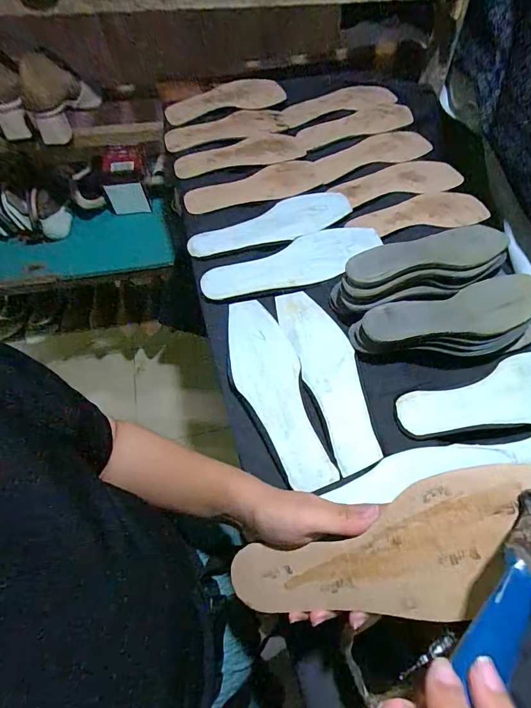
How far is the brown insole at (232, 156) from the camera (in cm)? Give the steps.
Opposite edges: (174, 167), (302, 143)
Actual size ≈ 23.7 cm
Size in the image = √((302 - 174)² + (167 - 143)²) = 130 px
Focal length ≈ 380 px
Distance = focal length × actual size / size in the image = 380 × 23.7 / 130 = 69.3 cm
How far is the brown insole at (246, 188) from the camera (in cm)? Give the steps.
Opposite edges: (183, 206), (316, 173)
Actual size ≈ 23.2 cm
Size in the image = √((316 - 183)² + (206 - 173)²) = 137 px
Distance = focal length × actual size / size in the image = 380 × 23.2 / 137 = 64.4 cm
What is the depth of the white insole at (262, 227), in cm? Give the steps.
Opposite edges: (190, 255), (346, 198)
Actual size ≈ 26.4 cm
Size in the image = √((346 - 190)² + (255 - 198)²) = 166 px
Distance = focal length × actual size / size in the image = 380 × 26.4 / 166 = 60.4 cm
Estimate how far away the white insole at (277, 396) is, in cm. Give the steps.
Opposite edges: (240, 302), (309, 492)
Actual size ≈ 24.6 cm
Size in the image = √((309 - 240)² + (492 - 302)²) = 202 px
Distance = focal length × actual size / size in the image = 380 × 24.6 / 202 = 46.3 cm
